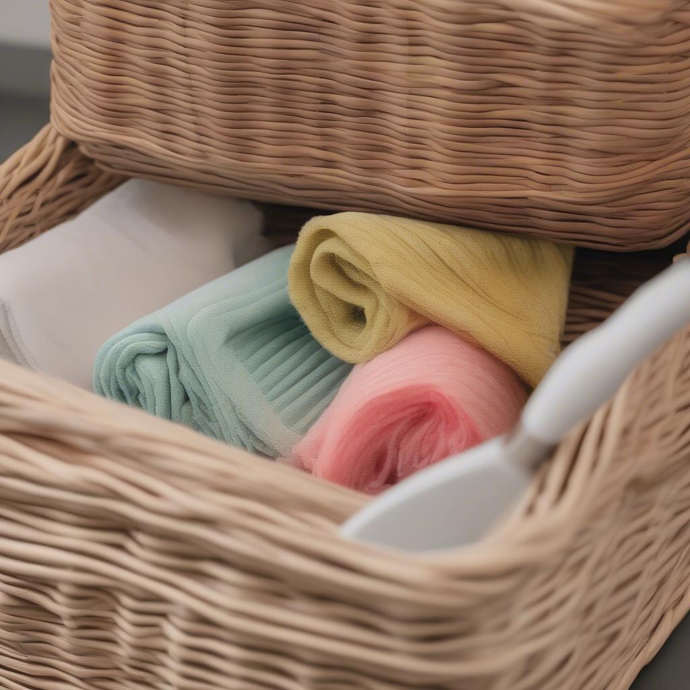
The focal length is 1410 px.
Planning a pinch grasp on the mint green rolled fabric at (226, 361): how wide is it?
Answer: Roughly 3.5 inches
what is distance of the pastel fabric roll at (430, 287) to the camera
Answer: Roughly 29.0 inches
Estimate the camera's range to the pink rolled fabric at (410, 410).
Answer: Roughly 28.4 inches
